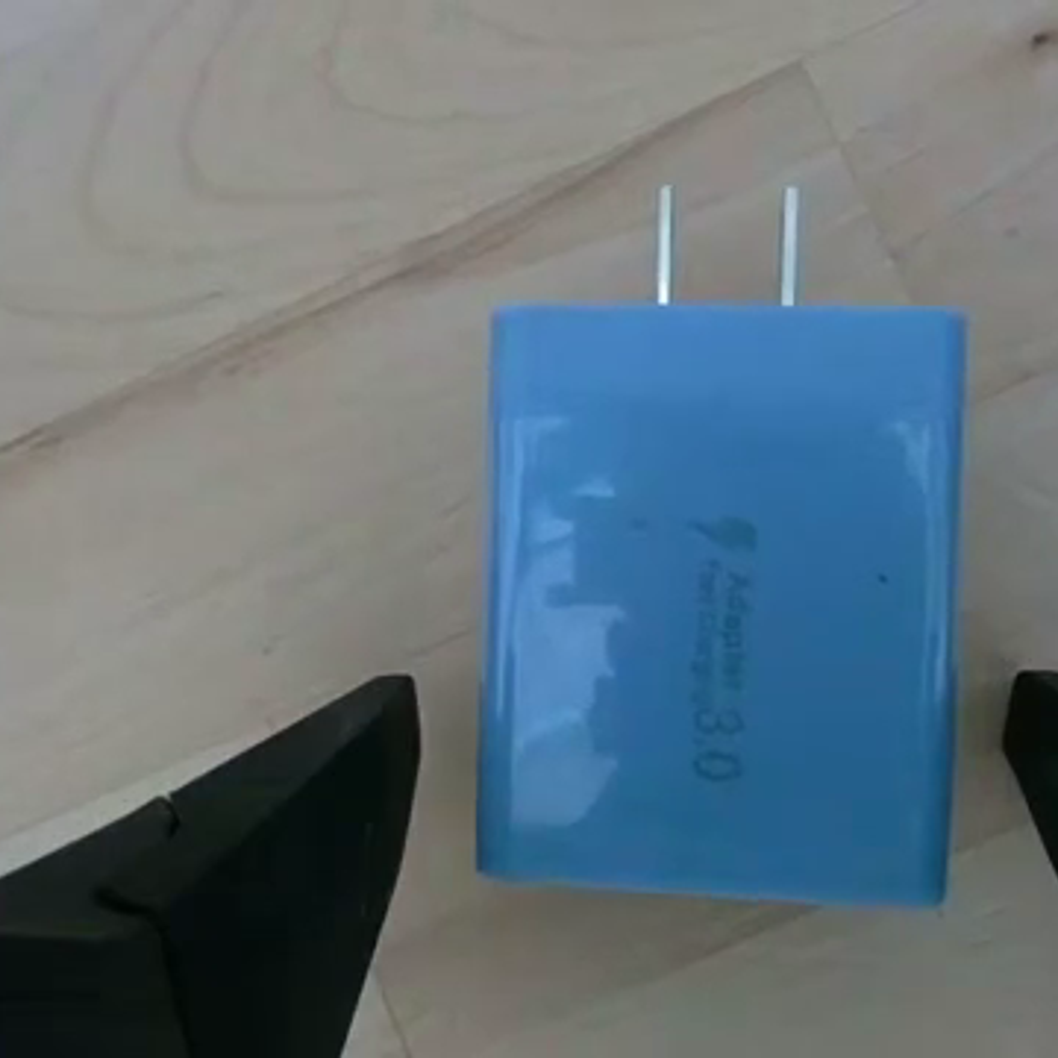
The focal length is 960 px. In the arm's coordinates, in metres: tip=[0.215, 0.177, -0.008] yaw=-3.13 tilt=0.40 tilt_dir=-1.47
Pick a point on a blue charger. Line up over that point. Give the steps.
Blue charger: pixel (721, 583)
Spot straight below the gripper: (713, 704)
Offset right in the picture ~ 0.000 m
Offset up in the picture ~ 0.014 m
Picture right, in the arm's axes = (cos(yaw), sin(yaw)) = (cos(-3.13), sin(-3.13)) = (-1.000, -0.012)
Picture up, in the arm's axes = (-sin(yaw), cos(yaw)) = (0.012, -1.000)
Move = offset right * picture right + offset up * picture up = 0.000 * (-1.000, -0.012) + 0.014 * (0.012, -1.000) = (0.000, -0.014) m
New position = tip + move = (0.215, 0.177) + (0.000, -0.014) = (0.215, 0.163) m
Distance to move = sqrt(0.000**2 + (-0.014)**2) = 0.014 m
Lined up before the move (within 0.02 m)? 0.014 < 0.02, so yes
